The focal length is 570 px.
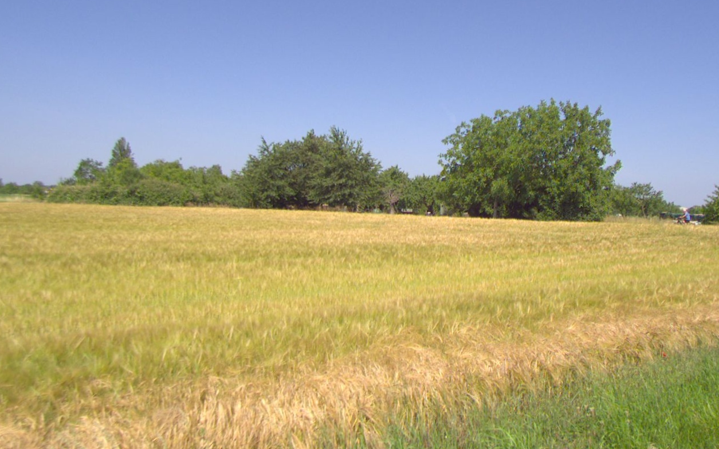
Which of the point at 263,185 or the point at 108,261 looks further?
the point at 263,185

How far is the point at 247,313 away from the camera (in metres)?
9.55

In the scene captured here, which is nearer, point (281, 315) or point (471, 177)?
point (281, 315)

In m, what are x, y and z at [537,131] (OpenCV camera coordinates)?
(14.61, -7.34, 45.80)

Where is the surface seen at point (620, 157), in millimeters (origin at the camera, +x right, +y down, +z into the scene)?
(22244, -5496, 47295)

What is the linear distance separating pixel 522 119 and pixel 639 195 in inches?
1180

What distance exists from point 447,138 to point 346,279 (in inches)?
1628

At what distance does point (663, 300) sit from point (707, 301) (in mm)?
775

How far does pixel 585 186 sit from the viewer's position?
1739 inches

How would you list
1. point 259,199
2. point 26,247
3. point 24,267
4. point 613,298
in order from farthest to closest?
point 259,199
point 26,247
point 24,267
point 613,298

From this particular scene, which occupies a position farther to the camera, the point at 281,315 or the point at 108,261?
the point at 108,261

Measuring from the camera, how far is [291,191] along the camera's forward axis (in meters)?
64.5

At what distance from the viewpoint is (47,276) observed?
12086mm

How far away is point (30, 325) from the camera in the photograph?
822 centimetres

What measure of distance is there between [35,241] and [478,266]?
14.7 m

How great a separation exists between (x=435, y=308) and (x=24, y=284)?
7790 mm

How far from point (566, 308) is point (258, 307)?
5228mm

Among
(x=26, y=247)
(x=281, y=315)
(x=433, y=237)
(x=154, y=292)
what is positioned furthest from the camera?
(x=433, y=237)

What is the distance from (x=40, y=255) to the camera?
14539 millimetres

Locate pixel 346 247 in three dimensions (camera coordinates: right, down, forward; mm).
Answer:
(-442, 788, 20263)

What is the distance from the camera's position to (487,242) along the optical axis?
80.6 ft

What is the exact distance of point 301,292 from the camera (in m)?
12.0

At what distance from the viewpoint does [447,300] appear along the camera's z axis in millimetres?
9660
